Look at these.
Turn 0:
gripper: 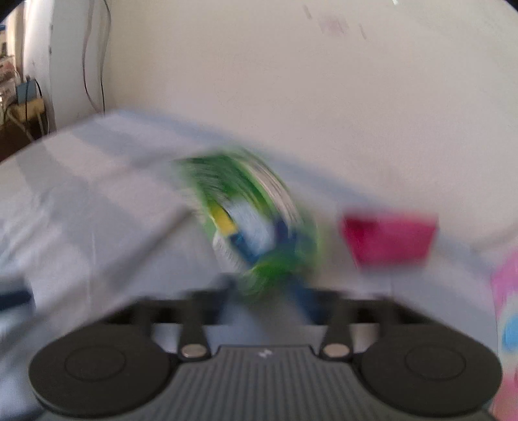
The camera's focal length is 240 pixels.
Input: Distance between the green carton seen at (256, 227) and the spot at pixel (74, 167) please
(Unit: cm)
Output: 28.0
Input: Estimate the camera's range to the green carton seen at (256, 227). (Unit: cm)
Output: 13.7
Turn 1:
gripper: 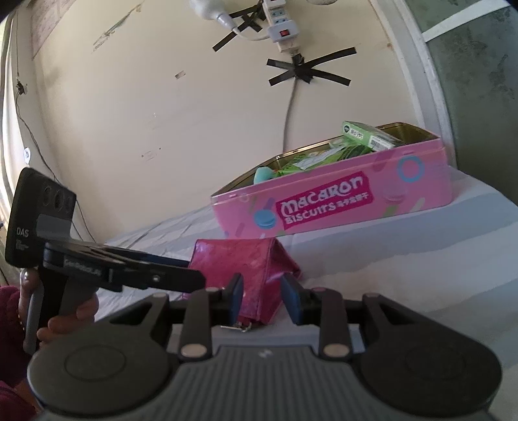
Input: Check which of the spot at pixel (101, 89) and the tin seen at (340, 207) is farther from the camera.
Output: spot at pixel (101, 89)
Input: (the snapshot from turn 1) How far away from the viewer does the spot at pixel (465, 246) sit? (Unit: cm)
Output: 14.7
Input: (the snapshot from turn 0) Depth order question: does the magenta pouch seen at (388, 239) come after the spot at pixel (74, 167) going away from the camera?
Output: No
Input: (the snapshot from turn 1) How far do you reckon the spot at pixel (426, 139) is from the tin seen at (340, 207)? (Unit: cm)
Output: 16.3
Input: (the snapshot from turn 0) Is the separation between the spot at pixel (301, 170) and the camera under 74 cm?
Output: Yes
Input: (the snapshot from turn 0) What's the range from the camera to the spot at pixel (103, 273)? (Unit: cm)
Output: 15.5
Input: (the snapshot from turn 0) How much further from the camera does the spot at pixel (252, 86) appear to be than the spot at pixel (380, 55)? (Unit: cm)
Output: 10.2
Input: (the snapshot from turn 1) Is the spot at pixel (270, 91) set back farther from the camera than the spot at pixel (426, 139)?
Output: Yes
